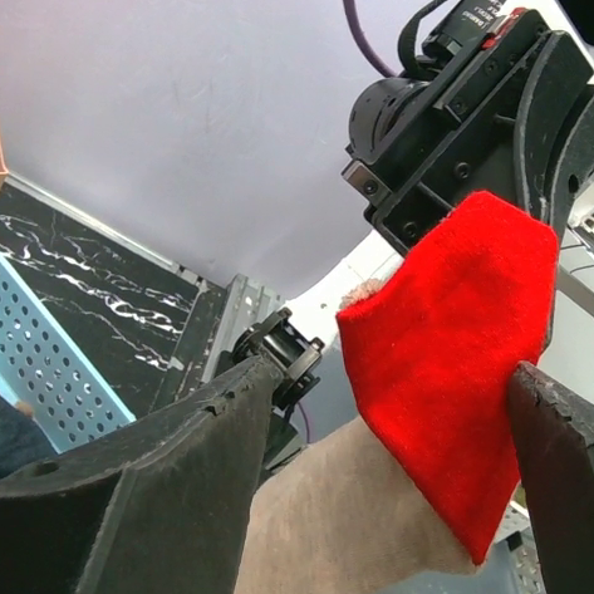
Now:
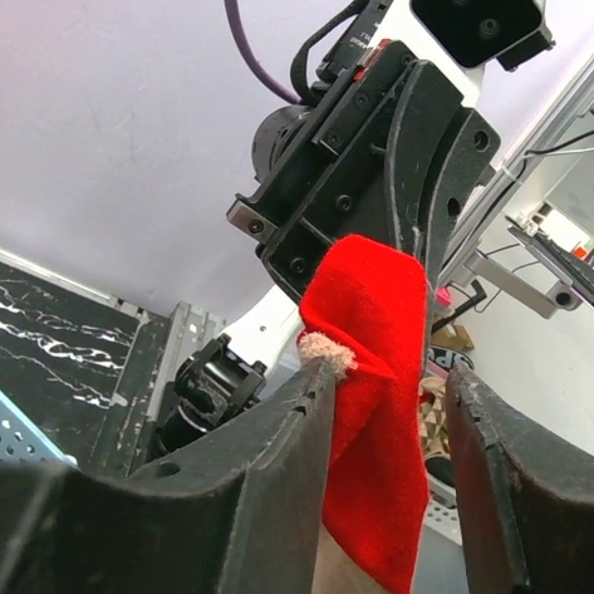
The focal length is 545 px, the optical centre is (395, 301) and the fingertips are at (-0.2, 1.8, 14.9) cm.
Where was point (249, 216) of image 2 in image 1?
[365, 177]
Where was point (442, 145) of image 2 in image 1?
[568, 119]
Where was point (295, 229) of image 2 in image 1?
[412, 192]
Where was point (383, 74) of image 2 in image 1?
[515, 43]
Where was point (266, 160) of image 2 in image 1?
[369, 128]
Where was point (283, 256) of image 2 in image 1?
[396, 219]
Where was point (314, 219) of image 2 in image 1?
[431, 184]
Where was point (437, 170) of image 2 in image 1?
[562, 144]
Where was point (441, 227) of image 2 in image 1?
[562, 202]
